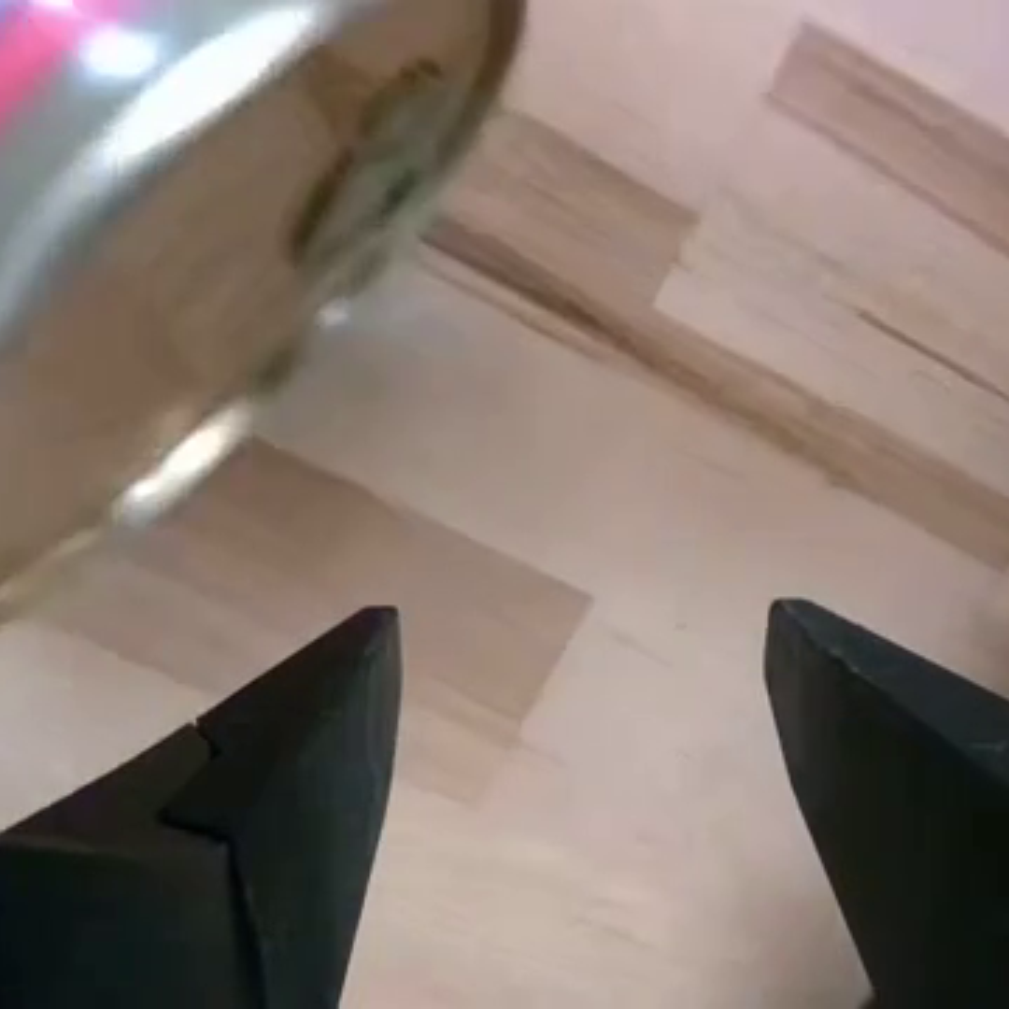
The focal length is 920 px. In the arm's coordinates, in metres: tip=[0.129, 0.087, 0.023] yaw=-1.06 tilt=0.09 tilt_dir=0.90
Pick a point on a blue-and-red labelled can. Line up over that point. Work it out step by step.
Blue-and-red labelled can: pixel (7, 220)
Going straight down, the gripper lands at: (591, 550)
Offset right in the picture ~ -0.041 m
Offset up in the picture ~ 0.048 m
Picture right, in the arm's axes = (cos(yaw), sin(yaw)) = (cos(-1.06), sin(-1.06)) = (0.489, -0.872)
Picture up, in the arm's axes = (-sin(yaw), cos(yaw)) = (0.872, 0.489)
Move = offset right * picture right + offset up * picture up = -0.041 * (0.489, -0.872) + 0.048 * (0.872, 0.489) = (0.022, 0.059) m
Goal = tip + move = (0.129, 0.087) + (0.022, 0.059) = (0.151, 0.146) m
Length of the move = sqrt(0.022**2 + 0.059**2) = 0.063 m
Already lined up (within 0.02 m)? 0.063 >= 0.02, so no
